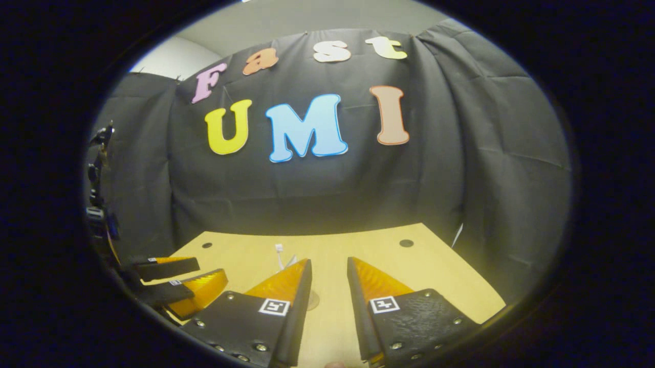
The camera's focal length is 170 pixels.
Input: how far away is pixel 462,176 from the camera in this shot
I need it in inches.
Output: It's 23.3 inches away.
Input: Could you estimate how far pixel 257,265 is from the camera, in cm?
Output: The depth is 47.8 centimeters.
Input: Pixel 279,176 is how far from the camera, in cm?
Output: Estimated at 71.5 centimeters.
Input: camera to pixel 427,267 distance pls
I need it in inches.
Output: Approximately 15.0 inches.
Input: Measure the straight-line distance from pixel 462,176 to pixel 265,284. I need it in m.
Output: Roughly 0.860 meters in a straight line.
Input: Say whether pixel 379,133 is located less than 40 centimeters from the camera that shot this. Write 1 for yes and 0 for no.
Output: 0
